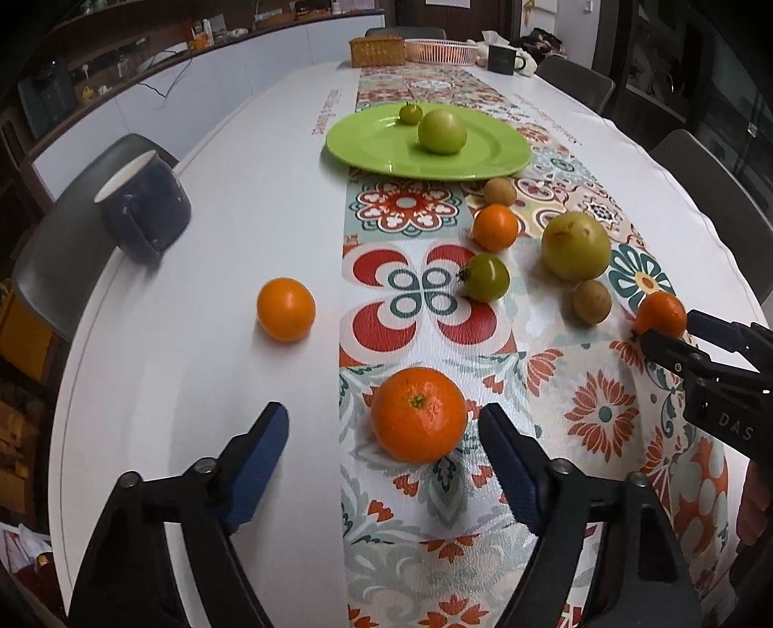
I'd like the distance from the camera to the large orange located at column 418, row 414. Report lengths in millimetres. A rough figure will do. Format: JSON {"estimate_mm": 108}
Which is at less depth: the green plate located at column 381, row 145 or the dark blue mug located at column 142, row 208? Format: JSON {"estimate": "dark blue mug"}
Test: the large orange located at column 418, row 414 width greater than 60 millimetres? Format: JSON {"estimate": false}
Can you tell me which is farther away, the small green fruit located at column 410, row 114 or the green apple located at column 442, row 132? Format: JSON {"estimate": "small green fruit"}
